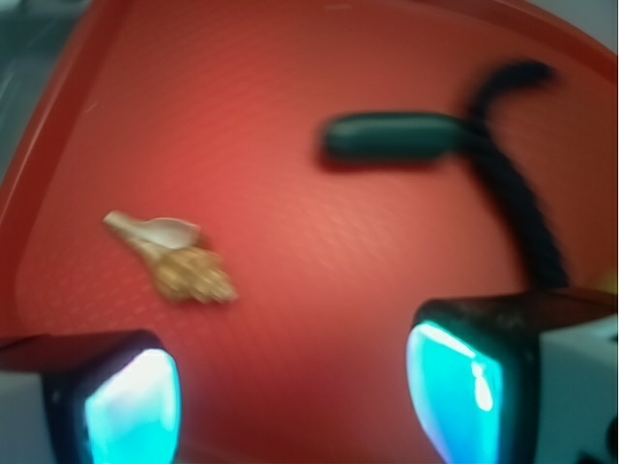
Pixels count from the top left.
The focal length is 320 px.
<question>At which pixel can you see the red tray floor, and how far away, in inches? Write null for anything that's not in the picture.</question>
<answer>(x=291, y=127), 6.8 inches</answer>
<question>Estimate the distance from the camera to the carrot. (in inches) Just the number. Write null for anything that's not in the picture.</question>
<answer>null</answer>
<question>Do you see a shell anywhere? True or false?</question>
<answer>true</answer>
